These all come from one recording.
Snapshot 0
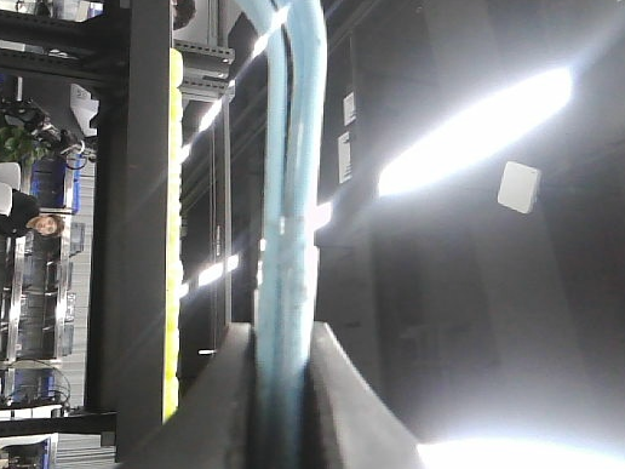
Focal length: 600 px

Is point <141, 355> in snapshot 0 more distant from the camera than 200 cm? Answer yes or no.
no
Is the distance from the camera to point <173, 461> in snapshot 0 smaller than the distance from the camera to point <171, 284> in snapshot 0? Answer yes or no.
yes
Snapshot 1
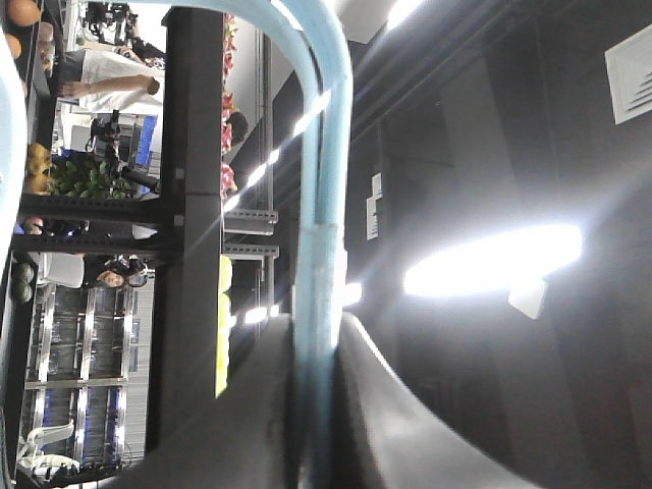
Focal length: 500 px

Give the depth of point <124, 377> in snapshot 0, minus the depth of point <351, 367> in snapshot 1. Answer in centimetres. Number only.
121.1
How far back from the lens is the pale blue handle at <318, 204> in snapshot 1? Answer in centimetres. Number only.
9.9
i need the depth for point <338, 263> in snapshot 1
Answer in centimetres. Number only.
10.1
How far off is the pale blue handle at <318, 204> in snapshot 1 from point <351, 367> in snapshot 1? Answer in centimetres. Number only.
3.2
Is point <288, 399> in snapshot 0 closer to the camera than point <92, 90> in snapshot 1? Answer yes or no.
yes
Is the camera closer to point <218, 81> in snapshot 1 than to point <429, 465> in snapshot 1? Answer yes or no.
no
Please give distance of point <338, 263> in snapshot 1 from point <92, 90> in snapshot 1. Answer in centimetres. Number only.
248.7
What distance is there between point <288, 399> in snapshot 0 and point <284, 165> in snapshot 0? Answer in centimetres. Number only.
3.9
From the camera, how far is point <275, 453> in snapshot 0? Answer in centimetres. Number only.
9.4
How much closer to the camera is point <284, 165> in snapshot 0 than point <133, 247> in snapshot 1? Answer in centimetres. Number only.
147.8
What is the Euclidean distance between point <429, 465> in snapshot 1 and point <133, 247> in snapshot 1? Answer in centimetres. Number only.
162.1
